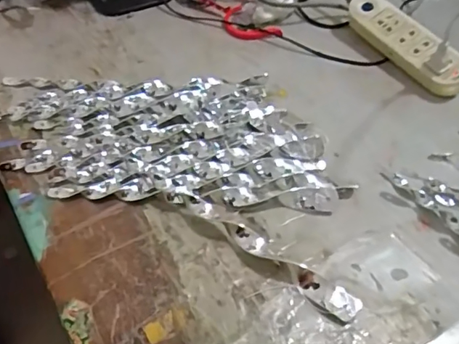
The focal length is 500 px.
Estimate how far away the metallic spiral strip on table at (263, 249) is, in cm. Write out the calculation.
Endpoints: (170, 192), (352, 322)
True span: about 21.2 cm
Span in the image = sqrt((352 - 170)^2 + (322 - 192)^2) = 224 px
Depth = focal length * true span / span in the image = 500 * 21.2 / 224 = 47.3 cm
